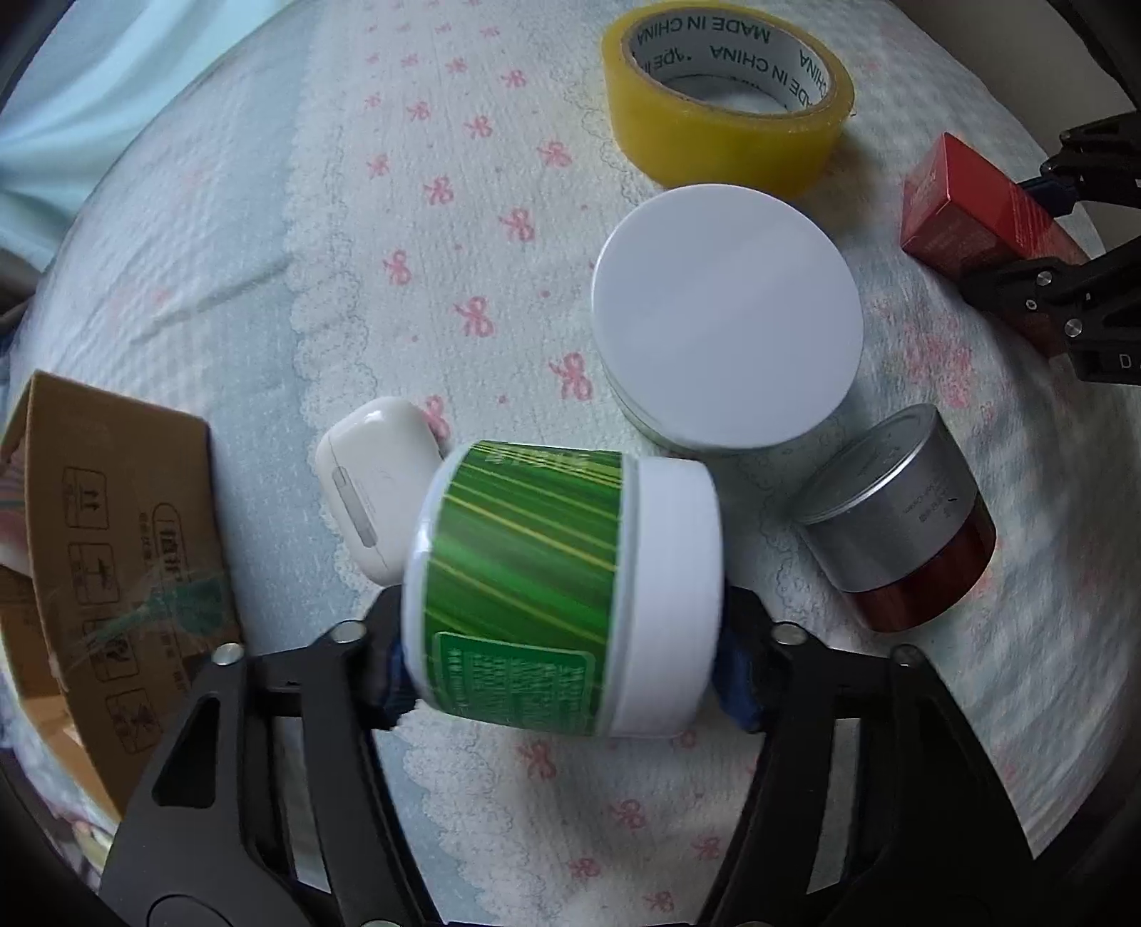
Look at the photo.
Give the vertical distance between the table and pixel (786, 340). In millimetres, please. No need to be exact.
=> About 42 millimetres.
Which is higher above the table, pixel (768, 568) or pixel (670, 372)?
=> Pixel (670, 372).
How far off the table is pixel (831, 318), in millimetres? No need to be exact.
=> About 42 millimetres.
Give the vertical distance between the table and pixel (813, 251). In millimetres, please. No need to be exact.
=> About 42 millimetres.
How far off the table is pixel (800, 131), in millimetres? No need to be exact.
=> About 39 millimetres.
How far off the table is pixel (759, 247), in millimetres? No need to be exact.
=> About 42 millimetres.
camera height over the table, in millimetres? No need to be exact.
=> About 129 millimetres.
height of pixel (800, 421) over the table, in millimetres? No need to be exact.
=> About 41 millimetres.
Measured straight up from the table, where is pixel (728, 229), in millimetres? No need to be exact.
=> About 42 millimetres.
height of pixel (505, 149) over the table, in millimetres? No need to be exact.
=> About 0 millimetres.
